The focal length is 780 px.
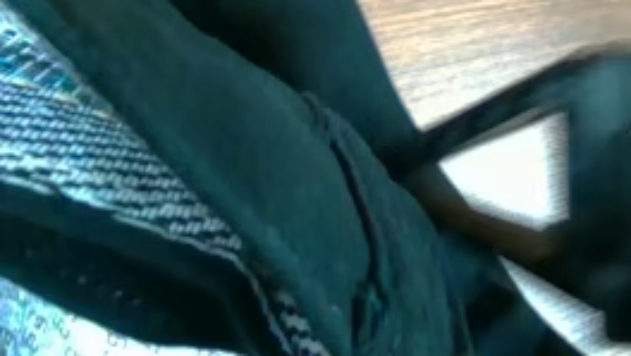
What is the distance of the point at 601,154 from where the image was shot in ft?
0.573

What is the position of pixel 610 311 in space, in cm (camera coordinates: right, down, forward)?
(6.5, 2.9, 16.6)

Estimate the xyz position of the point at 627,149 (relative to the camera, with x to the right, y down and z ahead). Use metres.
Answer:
(0.071, -0.006, 0.169)

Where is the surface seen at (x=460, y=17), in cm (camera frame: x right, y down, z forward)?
(6.3, -7.0, 32.8)

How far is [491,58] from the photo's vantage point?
1.081 feet

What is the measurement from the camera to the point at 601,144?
0.174 metres

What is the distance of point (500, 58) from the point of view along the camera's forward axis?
331 mm

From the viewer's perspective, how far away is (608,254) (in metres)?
0.169

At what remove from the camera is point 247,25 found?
0.928ft

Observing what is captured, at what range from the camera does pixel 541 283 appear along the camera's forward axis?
7.69 inches

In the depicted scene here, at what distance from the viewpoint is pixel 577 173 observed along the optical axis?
18.1 centimetres

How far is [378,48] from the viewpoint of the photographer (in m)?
0.305
